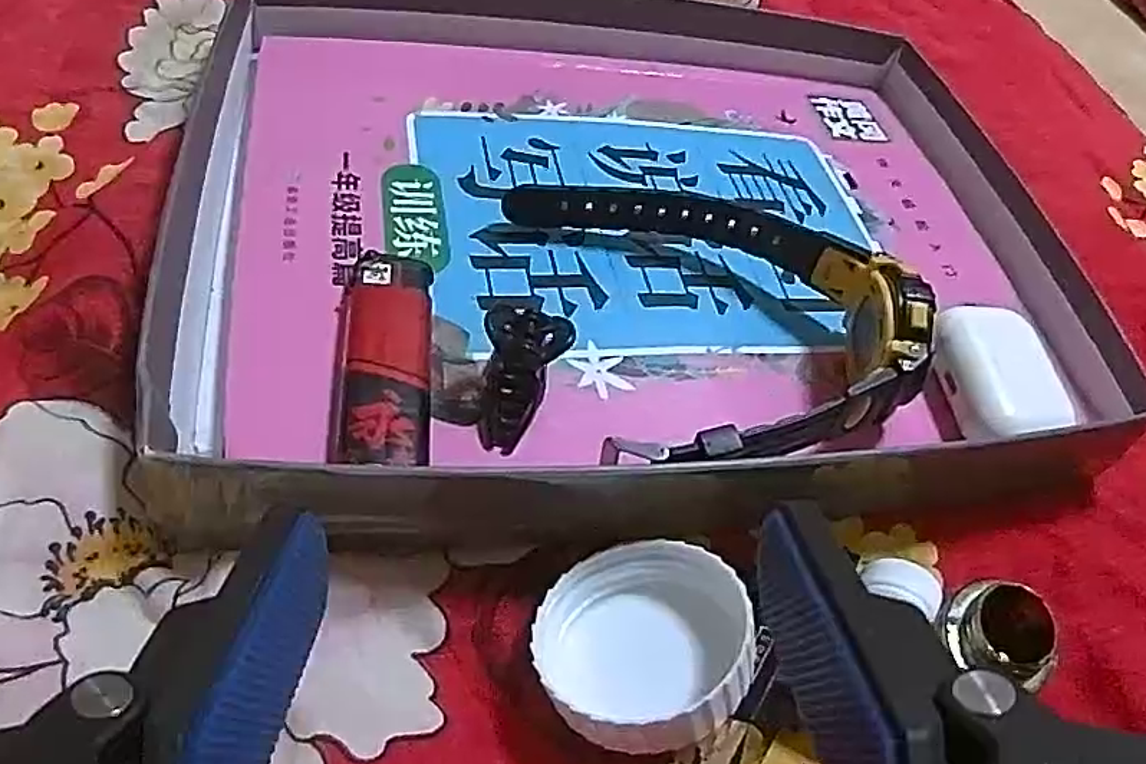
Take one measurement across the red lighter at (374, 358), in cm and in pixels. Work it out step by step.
True size ≈ 2.3 cm
Opposite edges: (338, 357), (429, 360)
Size in the image = sqrt((429 - 338)^2 + (360 - 357)^2) = 91 px
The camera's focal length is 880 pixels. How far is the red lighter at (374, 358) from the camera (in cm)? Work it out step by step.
Distance = focal length * true size / size in the image = 880 * 2.3 / 91 = 22.2 cm
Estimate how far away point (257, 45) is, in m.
0.324
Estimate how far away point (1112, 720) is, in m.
0.200
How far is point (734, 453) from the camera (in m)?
0.208
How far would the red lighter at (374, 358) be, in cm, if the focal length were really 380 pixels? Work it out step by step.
Distance = focal length * true size / size in the image = 380 * 2.3 / 91 = 9.6 cm
